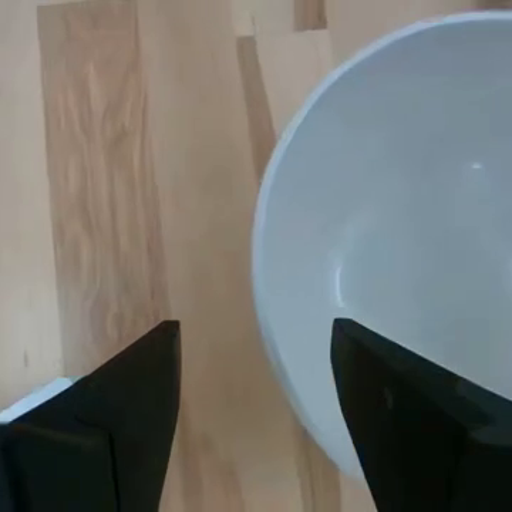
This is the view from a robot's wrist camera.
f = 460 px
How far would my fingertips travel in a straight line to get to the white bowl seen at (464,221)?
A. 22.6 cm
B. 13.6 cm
B.
